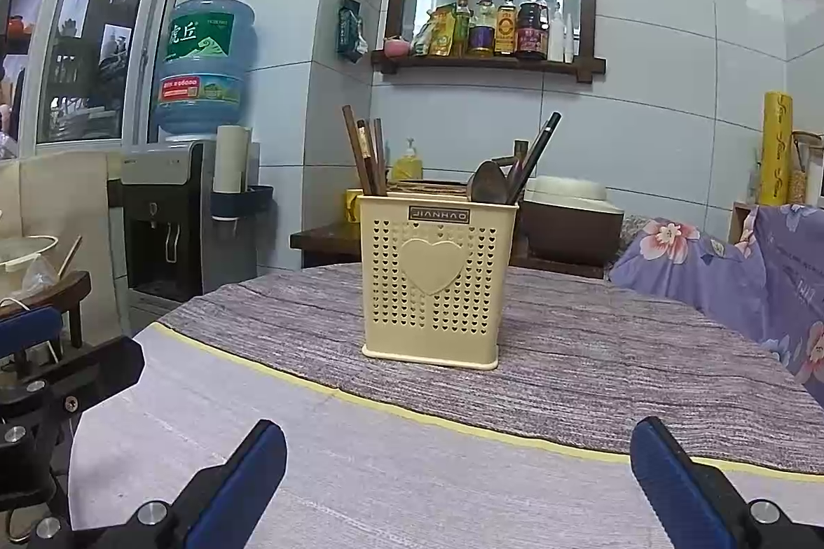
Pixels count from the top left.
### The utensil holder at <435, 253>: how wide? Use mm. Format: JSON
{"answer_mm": 129}

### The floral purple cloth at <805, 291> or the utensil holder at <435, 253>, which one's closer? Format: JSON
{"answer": "utensil holder"}

